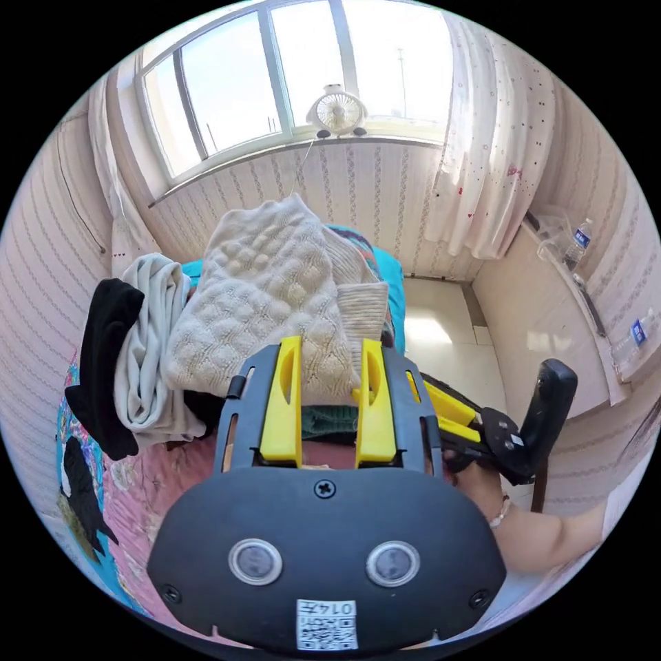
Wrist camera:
Looking at this photo, would you say the spot at pixel (467, 313) is nearer to the camera than the spot at pixel (487, 383)?
No.
What's the range from the camera to the spot at pixel (481, 352)? Measure in m. No need to be exact. Tell me briefly.
1.00 m, roughly.
Work out how far the spot at pixel (481, 352) is from the spot at pixel (415, 317). Measure in m. No need to be exact. Tell me briefly.
Somewhere around 0.49 m.
